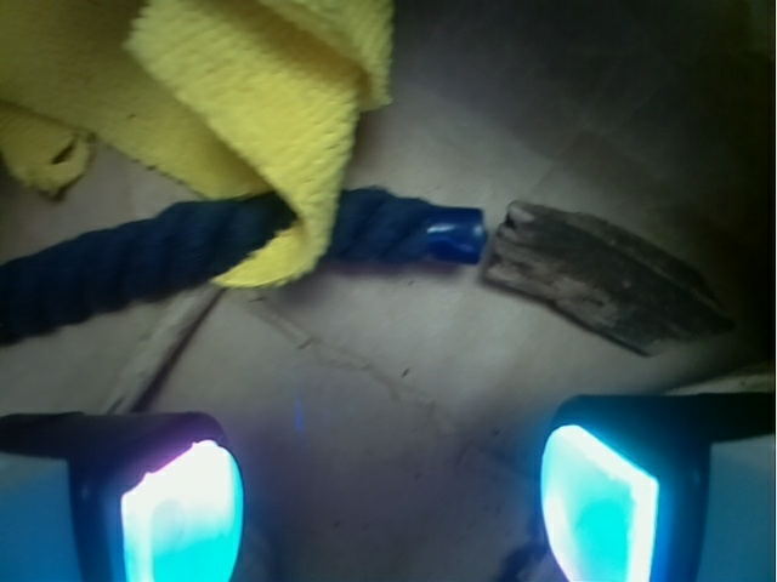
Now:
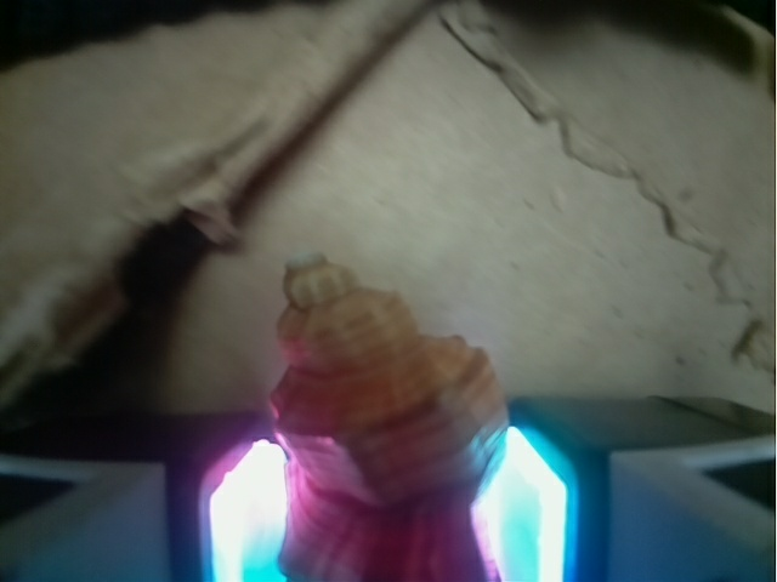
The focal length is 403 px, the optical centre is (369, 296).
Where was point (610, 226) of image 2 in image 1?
[355, 401]
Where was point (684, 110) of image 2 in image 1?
[399, 318]
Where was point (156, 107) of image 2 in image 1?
[71, 377]
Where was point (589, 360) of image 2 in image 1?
[354, 485]
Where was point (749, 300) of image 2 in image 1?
[463, 432]
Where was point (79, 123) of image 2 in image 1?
[30, 389]
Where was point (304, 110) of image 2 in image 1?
[149, 377]
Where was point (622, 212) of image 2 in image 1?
[362, 392]
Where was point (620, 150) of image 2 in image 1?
[356, 354]
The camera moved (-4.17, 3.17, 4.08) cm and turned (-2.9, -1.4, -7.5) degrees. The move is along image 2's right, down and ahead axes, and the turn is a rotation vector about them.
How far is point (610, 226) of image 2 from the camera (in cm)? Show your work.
Same point in image 1: (355, 401)
Lens distortion: small
Corrected for the turn = (355, 401) rotated by (2.9, 1.4, 7.5) degrees = (353, 377)
Shift in x = 353 - 610 = -257 px
Pixels from centre = 353 - 369 = -16 px
Depth = (focal length · move right - pixels from centre · move ahead) / shift = (403 · (-4.17) - (-16) · 4.08) / (-257) = (-1680.51 - (-65.28)) / (-257) = -1615.23 / (-257) = 6.3 cm
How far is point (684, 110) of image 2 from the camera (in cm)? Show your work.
Same point in image 1: (399, 318)
Lens distortion: too large to triangulate
Estimated depth ≈ 6.0 cm
